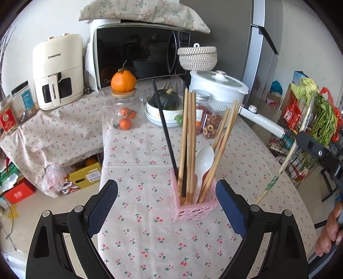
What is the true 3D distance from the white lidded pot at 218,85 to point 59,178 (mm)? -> Somewhere around 679 mm.
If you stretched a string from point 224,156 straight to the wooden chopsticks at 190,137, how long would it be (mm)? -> approx 274 mm
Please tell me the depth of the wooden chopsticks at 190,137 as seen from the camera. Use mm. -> Roughly 159 mm.
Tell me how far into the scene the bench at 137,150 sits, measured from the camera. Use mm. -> Its depth is about 375 mm.
